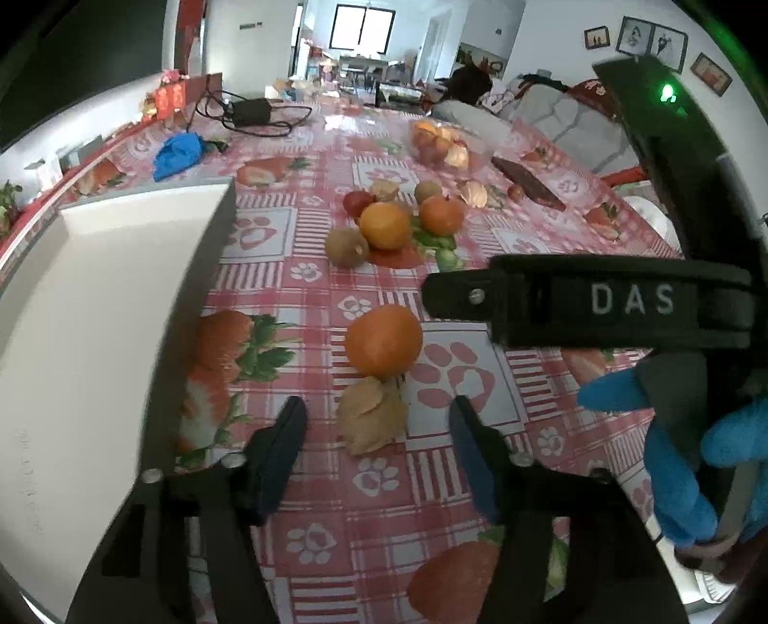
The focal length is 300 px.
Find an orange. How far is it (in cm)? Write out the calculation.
Position in the image: (382, 343)
Edge pixels: (346, 355), (421, 330)
Size in the image = √((421 − 346)² + (355 − 330)²) = 79 px
True size ≈ 3.5 cm
Depth = focal length × true size ÷ size in the image = 300 × 3.5 ÷ 79 = 13.3 cm
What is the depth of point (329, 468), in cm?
11.1
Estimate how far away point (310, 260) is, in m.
0.19
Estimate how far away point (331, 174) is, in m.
0.28
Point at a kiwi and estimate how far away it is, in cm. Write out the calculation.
Position in the image: (348, 250)
Edge pixels: (325, 248), (368, 248)
Size in the image = 368 − 325 = 43 px
True size ≈ 2.7 cm
Depth = focal length × true size ÷ size in the image = 300 × 2.7 ÷ 43 = 18.8 cm
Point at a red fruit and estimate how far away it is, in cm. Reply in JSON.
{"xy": [355, 202], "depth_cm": 21.7}
